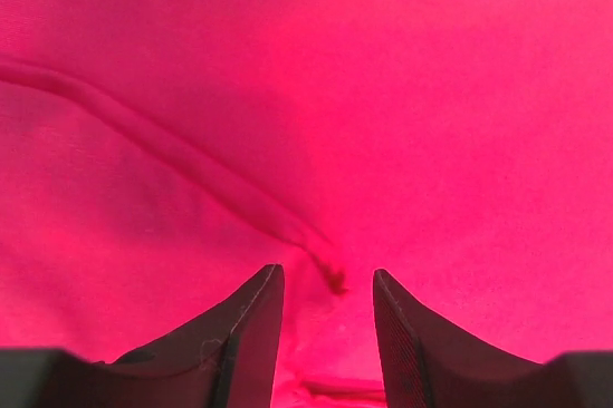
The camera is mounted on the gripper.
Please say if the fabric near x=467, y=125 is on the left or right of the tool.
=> right
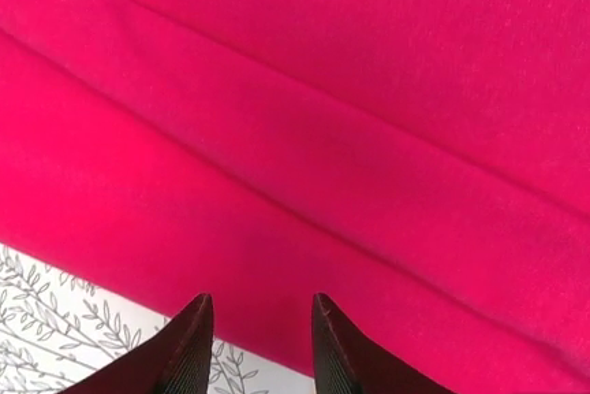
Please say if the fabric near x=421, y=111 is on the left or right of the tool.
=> right
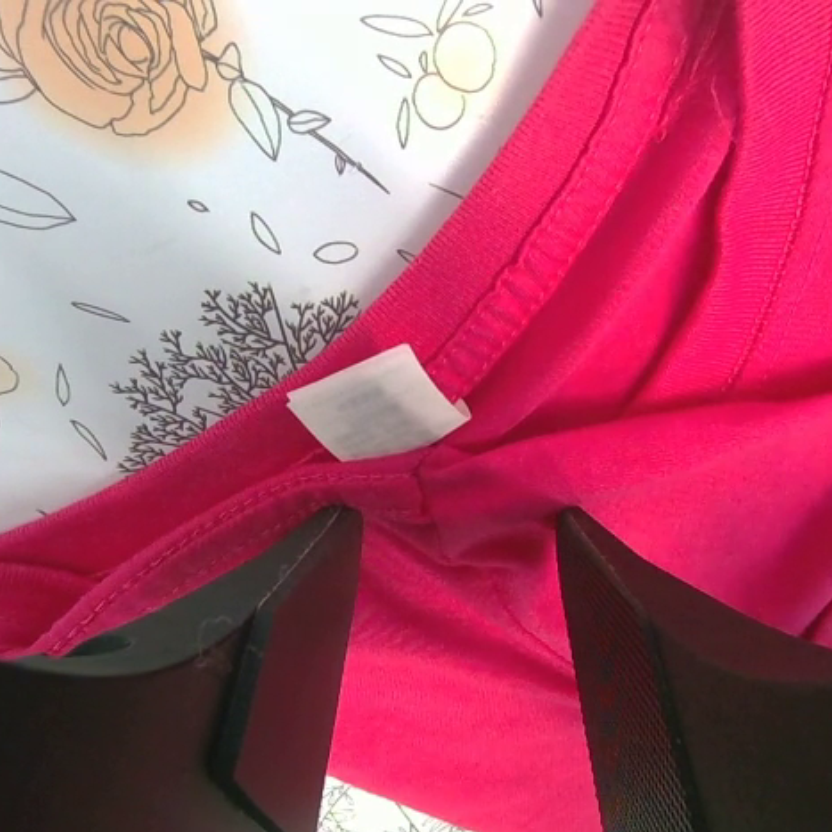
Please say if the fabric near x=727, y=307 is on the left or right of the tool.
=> right
